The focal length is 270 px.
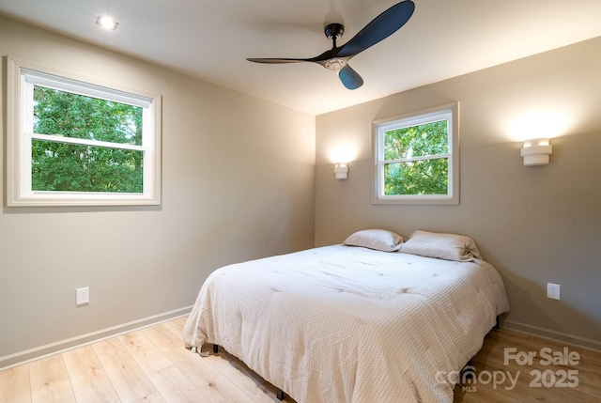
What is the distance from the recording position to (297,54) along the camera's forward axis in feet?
7.81

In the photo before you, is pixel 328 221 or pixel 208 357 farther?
pixel 328 221

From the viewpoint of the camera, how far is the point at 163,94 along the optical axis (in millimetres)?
2623

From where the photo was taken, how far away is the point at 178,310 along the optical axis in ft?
8.98

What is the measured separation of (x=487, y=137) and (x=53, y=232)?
385 cm

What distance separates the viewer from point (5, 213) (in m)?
1.89

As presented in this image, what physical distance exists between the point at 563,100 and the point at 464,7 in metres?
1.29

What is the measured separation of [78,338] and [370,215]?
3.12 metres

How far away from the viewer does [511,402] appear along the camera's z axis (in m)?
1.56

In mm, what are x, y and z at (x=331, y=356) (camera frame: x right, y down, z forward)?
(145, 736, 1288)

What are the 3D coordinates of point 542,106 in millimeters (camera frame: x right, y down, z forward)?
(2103, -825, 2357)

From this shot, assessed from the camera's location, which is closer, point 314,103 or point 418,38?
point 418,38

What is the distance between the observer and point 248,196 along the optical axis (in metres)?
3.31

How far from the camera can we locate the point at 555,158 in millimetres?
2293

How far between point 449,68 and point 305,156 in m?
2.05

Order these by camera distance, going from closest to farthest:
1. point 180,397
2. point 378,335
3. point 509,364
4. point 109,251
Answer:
1. point 378,335
2. point 180,397
3. point 509,364
4. point 109,251

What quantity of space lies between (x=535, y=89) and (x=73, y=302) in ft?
14.0

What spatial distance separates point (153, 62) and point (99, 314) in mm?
2283

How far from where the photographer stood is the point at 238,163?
3.21 m

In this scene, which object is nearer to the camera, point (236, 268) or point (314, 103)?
point (236, 268)

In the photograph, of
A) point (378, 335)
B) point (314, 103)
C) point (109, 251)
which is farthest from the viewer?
point (314, 103)

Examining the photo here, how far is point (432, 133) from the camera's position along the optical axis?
121 inches

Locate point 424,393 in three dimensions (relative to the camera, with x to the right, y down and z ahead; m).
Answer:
(0.52, 0.81, 1.14)
